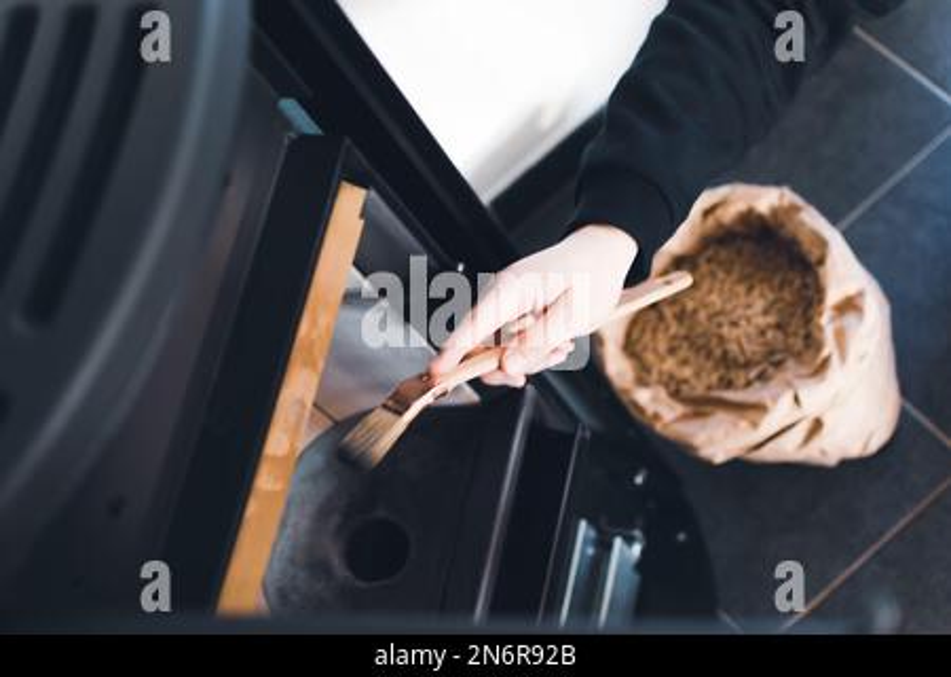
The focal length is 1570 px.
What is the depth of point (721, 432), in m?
1.448
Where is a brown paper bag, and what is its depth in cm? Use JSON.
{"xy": [795, 392], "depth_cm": 141.3}
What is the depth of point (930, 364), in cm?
168.6
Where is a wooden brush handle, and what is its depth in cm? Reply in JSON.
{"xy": [622, 309], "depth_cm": 110.7}
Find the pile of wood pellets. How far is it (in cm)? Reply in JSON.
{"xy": [732, 316], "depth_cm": 153.6}
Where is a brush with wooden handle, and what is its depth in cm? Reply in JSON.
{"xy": [472, 367], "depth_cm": 99.5}
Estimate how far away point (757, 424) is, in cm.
142.6
